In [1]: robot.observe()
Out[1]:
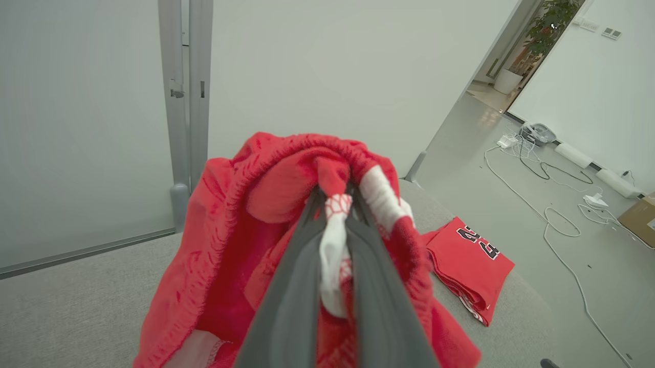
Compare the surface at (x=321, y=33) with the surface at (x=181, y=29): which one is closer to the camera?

surface at (x=181, y=29)

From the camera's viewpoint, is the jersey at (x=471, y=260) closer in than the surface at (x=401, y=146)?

yep

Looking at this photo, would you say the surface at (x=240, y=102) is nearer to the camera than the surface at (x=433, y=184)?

yep

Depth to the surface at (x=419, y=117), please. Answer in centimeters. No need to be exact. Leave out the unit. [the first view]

96

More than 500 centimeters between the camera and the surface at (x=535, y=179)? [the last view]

nope

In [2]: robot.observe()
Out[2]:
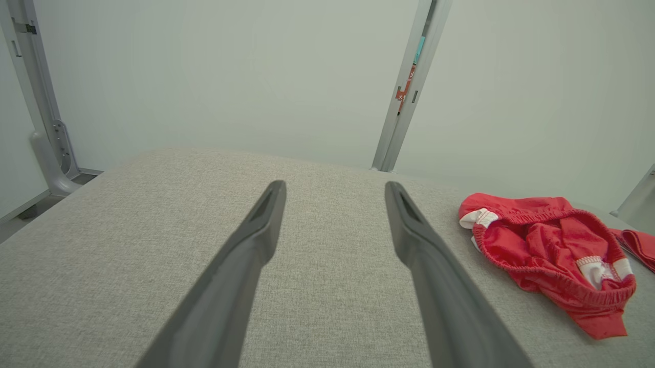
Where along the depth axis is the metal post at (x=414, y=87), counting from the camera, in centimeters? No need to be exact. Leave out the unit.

71

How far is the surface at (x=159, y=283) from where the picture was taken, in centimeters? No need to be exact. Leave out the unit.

21

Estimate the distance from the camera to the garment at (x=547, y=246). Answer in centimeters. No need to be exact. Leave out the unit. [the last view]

27

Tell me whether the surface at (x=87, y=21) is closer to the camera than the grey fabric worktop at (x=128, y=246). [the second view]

nope

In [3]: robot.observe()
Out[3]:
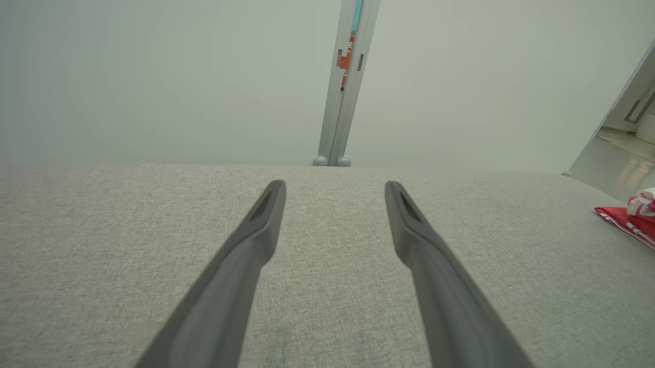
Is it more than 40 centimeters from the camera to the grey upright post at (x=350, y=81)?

yep

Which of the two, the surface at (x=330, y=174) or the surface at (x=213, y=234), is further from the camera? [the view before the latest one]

surface at (x=330, y=174)

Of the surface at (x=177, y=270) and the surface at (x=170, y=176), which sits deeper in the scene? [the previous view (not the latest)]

surface at (x=170, y=176)

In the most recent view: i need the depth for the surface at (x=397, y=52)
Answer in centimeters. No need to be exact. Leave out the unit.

57

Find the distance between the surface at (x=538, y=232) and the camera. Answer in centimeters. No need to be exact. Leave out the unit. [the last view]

29

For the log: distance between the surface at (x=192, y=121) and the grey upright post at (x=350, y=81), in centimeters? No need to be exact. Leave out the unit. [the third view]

37

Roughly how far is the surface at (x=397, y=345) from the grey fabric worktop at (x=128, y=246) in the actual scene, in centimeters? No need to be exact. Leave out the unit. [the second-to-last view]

27

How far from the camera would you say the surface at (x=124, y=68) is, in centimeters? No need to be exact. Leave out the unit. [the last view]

47

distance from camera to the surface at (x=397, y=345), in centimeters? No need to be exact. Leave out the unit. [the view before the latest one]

20

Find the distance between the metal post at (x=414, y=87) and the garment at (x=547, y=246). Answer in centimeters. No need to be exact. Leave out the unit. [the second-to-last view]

54

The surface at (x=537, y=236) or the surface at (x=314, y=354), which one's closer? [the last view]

surface at (x=314, y=354)

